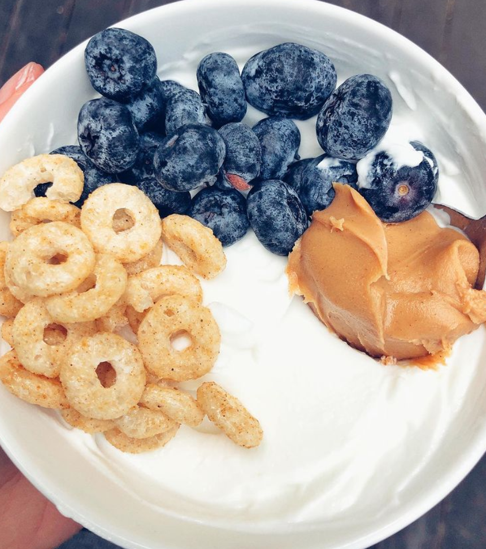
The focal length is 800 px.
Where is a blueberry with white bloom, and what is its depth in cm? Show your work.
Pixel: (398, 180)
Opposite edges: (368, 202), (433, 155)
Size in pixels = sqrt((433 - 368)**2 + (202 - 155)**2) = 80 px
Real size ~ 1.6 cm
Depth = focal length * real size / size in pixels = 800 * 1.6 / 80 = 16.0 cm
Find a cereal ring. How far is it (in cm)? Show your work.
Pixel: (90, 383)
Opposite edges: (100, 419), (106, 333)
Size in pixels = sqrt((106 - 100)**2 + (419 - 333)**2) = 86 px
Real size ~ 1.7 cm
Depth = focal length * real size / size in pixels = 800 * 1.7 / 86 = 15.8 cm
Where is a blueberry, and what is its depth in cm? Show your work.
Pixel: (289, 81)
Opposite edges: (243, 81), (335, 80)
Size in pixels = sqrt((335 - 243)**2 + (81 - 80)**2) = 92 px
Real size ~ 1.9 cm
Depth = focal length * real size / size in pixels = 800 * 1.9 / 92 = 16.5 cm
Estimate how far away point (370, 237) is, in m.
0.16
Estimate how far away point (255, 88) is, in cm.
16.6
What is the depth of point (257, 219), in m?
0.16
